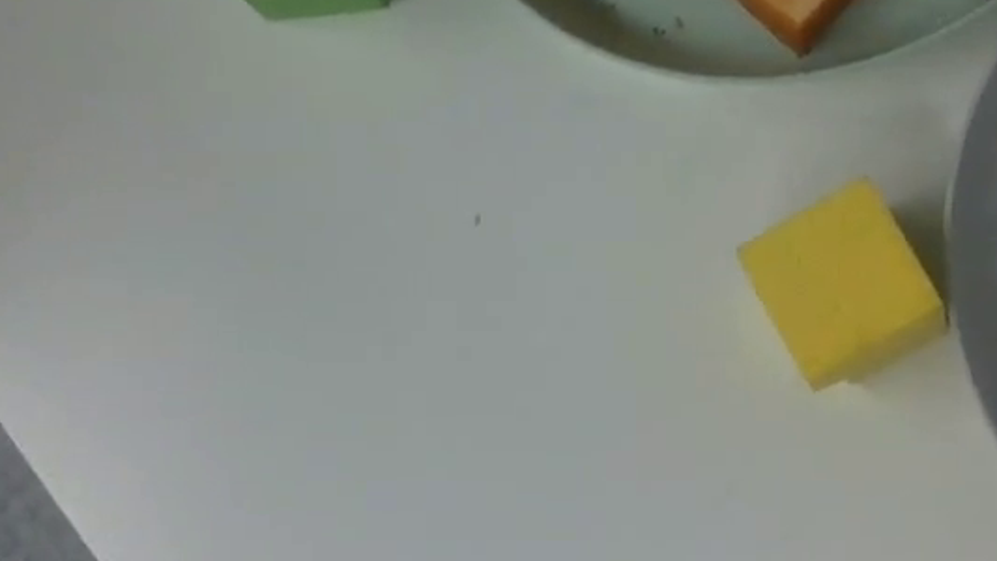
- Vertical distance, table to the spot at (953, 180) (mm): 20
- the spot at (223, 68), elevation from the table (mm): 0
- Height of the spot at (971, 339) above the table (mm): 19
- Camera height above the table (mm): 414
